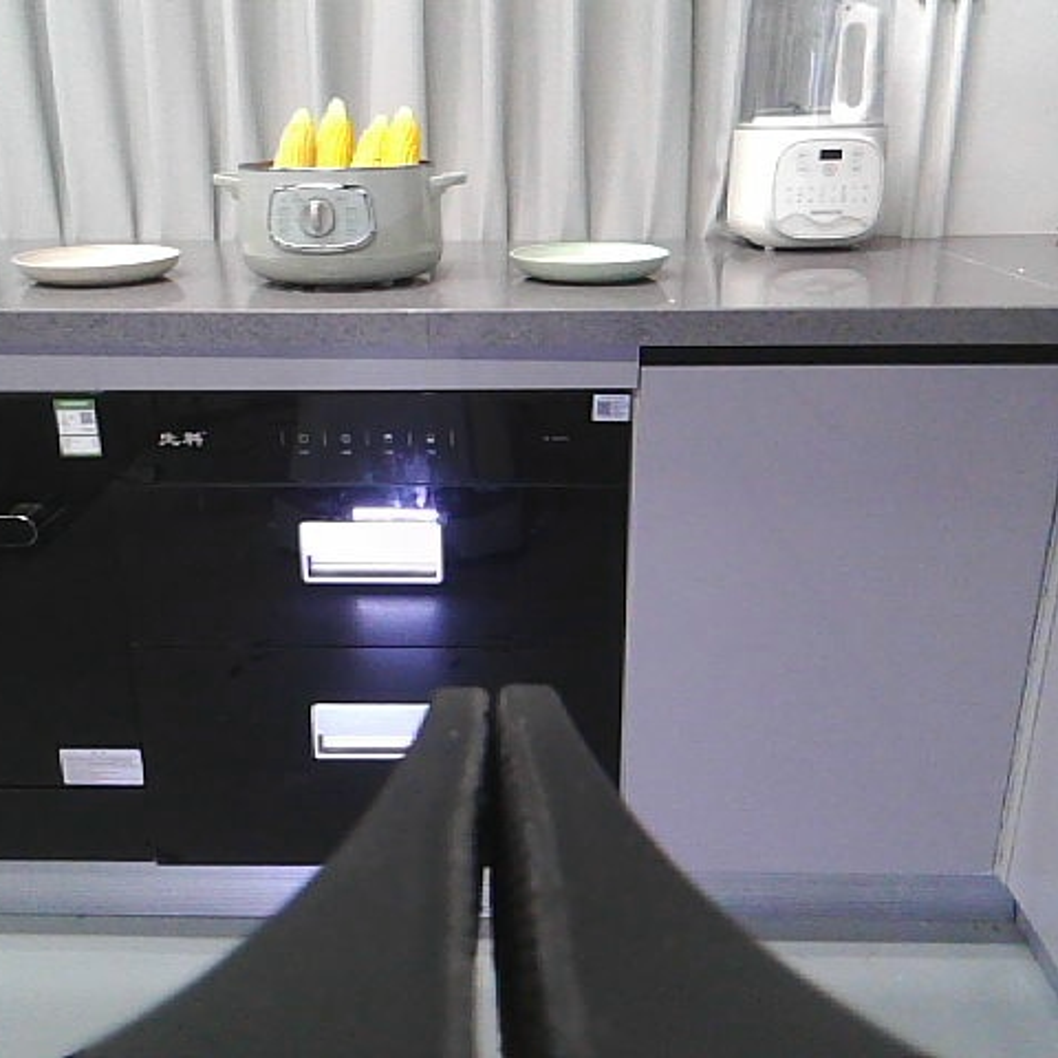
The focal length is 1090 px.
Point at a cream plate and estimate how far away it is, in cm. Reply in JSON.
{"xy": [631, 258], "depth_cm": 129.3}
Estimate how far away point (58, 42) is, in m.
1.67
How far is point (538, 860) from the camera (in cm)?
8.3
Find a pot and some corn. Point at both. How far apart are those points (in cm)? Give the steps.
Pot: at (316, 225), depth: about 121.5 cm
Corn: at (336, 131), depth: about 138.2 cm
Gap across the image: about 16.1 cm
Depth gap = 138.2 - 121.5 = 16.7 cm
Total distance = sqrt(gap across the image^2 + depth gap^2) = sqrt(16.1^2 + 16.7^2) = 23.2 cm
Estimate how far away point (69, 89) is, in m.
1.70
